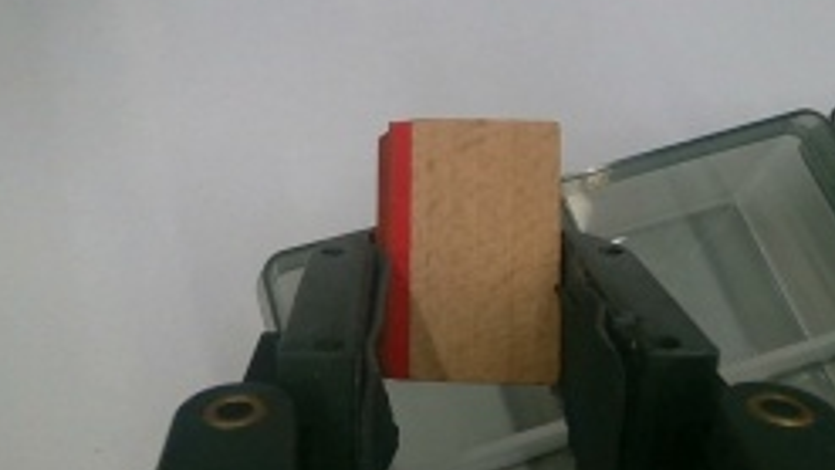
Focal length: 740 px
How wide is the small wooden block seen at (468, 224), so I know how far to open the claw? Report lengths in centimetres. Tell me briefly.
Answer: 2.0 centimeters
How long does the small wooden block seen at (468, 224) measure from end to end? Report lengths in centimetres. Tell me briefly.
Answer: Around 3.1 centimeters, longest side.
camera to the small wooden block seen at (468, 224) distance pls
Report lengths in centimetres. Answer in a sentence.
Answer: I'd estimate 8.4 centimeters.
